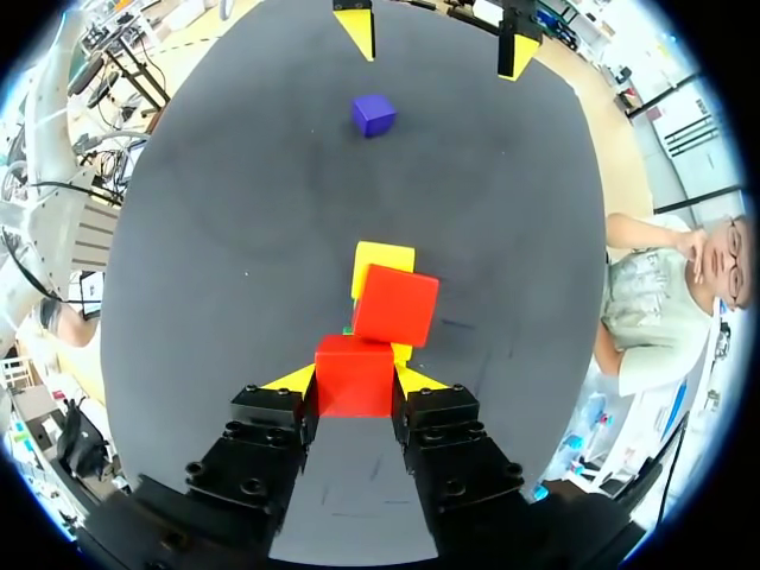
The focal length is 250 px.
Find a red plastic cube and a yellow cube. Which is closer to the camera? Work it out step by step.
Red plastic cube: at (394, 309), depth ≈ 9.8 cm
Yellow cube: at (371, 254), depth ≈ 12.9 cm
Comparison: 9.8 < 12.9
Answer: red plastic cube
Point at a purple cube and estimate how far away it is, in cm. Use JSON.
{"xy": [373, 112], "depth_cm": 19.7}
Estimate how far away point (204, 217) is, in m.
0.206
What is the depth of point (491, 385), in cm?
21.8
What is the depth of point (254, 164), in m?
0.212
